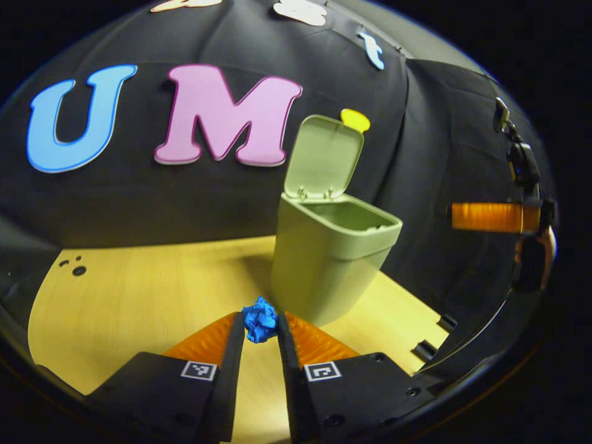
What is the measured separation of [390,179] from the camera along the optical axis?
849 mm

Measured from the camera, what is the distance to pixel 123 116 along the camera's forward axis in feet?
0.80

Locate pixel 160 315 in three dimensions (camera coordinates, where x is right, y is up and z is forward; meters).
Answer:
(-0.272, -0.224, 0.294)

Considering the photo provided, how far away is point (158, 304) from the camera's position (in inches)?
12.49

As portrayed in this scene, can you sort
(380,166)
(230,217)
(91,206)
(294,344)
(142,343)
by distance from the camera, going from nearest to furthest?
1. (294,344)
2. (142,343)
3. (91,206)
4. (230,217)
5. (380,166)

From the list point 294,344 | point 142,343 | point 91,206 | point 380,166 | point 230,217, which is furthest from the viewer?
point 380,166

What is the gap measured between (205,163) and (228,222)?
0.22 metres

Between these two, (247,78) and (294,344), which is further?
(247,78)

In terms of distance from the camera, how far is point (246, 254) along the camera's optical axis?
0.58 metres

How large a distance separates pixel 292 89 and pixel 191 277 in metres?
0.63

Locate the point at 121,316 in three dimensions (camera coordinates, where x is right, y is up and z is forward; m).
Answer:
(-0.352, -0.228, 0.243)

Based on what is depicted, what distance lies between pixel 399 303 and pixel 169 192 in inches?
29.00

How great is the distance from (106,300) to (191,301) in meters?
0.22

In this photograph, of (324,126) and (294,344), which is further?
(324,126)

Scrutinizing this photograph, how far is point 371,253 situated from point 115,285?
570mm

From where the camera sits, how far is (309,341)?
0.09 m

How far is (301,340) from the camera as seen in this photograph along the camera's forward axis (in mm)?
93

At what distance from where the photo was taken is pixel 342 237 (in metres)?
0.26

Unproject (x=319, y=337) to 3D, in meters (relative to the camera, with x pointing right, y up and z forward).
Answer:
(0.017, -0.076, 0.098)

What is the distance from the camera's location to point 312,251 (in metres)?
0.30

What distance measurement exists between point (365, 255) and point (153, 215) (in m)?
0.51

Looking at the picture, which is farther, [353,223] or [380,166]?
[380,166]

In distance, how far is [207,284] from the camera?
428mm
